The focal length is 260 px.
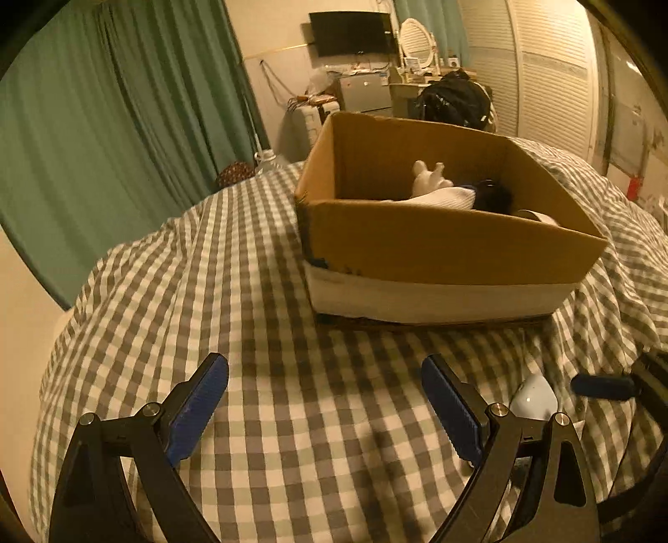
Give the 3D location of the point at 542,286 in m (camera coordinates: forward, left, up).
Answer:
(0.128, -0.148, 0.000)

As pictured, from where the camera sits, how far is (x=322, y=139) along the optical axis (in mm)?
173

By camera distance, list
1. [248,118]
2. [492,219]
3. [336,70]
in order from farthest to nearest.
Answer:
[248,118], [336,70], [492,219]

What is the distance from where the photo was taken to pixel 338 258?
0.416ft

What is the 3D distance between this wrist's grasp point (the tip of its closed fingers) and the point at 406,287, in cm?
5.7

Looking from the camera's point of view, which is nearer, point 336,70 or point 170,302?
point 170,302

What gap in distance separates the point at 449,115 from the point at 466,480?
4.744 feet

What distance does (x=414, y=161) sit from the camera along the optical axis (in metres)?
0.251

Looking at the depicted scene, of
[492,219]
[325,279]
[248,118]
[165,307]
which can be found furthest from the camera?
[248,118]

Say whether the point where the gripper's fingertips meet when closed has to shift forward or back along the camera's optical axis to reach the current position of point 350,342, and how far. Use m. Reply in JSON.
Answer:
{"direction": "forward", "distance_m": 0.054}

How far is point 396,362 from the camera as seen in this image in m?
0.171

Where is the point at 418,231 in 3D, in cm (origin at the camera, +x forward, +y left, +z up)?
(10.9, -4.2, 2.4)

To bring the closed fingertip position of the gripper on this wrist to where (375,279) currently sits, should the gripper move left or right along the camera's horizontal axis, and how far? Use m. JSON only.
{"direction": "right", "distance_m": 0.027}

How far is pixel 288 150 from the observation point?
1.922 meters

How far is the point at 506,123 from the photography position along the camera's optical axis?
5.635ft

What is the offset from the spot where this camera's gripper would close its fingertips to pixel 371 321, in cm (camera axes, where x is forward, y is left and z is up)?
(3.8, -3.1, 1.1)

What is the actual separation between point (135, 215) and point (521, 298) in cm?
153.4

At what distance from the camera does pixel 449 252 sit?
115 millimetres

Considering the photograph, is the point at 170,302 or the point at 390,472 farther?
the point at 170,302

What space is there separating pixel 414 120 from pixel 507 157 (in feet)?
0.405

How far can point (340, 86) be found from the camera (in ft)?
4.490

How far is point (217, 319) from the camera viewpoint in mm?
200

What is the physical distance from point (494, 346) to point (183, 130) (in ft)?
7.395

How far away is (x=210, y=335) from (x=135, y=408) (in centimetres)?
8.9

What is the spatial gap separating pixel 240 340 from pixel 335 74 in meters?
2.023

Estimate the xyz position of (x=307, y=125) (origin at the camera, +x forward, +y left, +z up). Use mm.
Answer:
(1465, 113, 1059)

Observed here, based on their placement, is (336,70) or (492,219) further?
(336,70)
